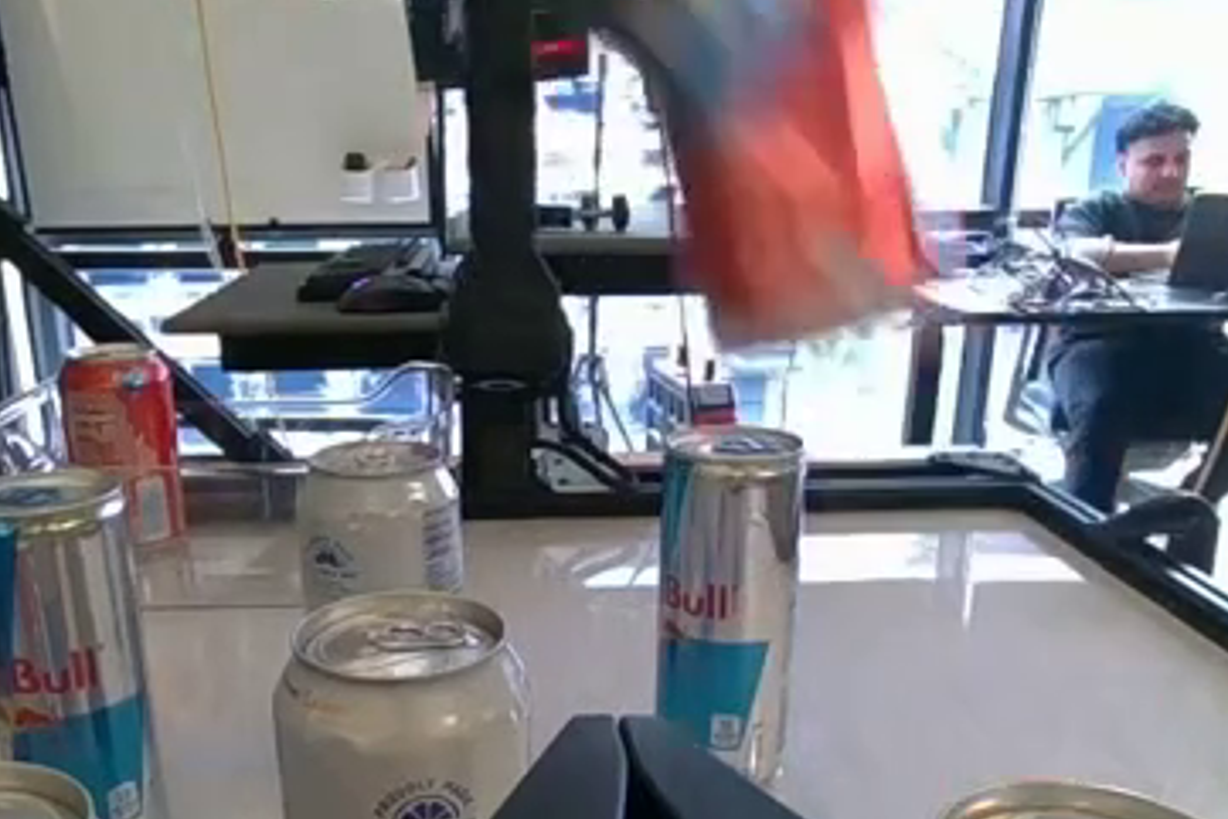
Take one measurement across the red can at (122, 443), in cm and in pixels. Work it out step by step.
Real span: about 5.6 cm
Opposite edges: (69, 449), (174, 438)
Span in pixels = sqrt((174 - 69)^2 + (449 - 438)^2) = 106 px
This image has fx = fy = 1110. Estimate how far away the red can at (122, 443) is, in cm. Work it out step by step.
Distance from the camera = focal length * real span / span in pixels = 1110 * 5.6 / 106 = 58.6 cm
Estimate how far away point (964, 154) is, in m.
3.033
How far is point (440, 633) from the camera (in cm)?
27.5
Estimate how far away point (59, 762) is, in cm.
35.4
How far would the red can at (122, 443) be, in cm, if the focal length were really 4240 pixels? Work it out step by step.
Distance from the camera = focal length * real span / span in pixels = 4240 * 5.6 / 106 = 224.0 cm
